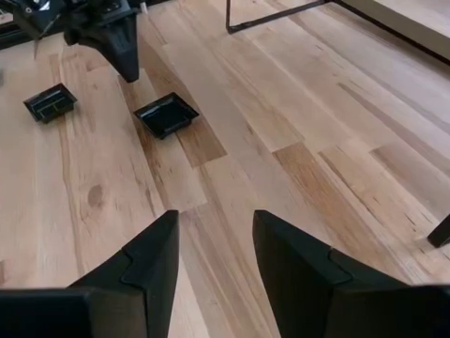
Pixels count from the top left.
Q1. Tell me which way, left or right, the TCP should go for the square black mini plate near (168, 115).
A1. Should be left.

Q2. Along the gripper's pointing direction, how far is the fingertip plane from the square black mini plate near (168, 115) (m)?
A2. I'd say 0.29 meters.

